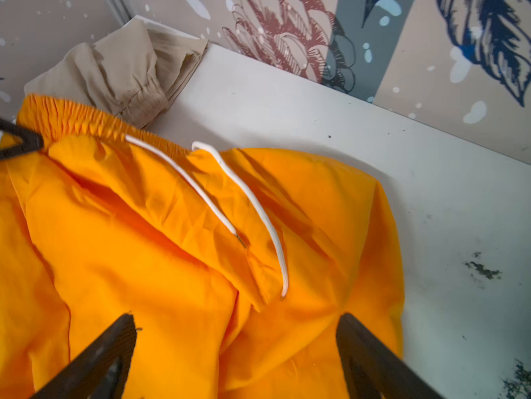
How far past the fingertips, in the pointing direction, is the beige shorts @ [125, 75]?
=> Around 34.4 cm.
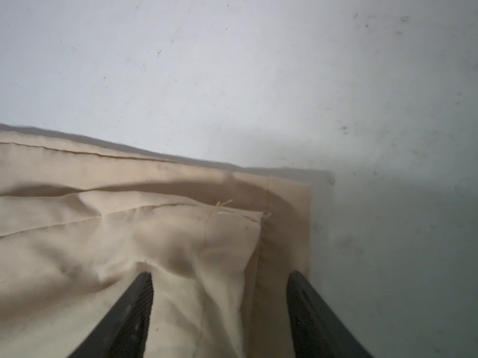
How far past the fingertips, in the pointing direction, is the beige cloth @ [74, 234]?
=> Around 4.1 cm.
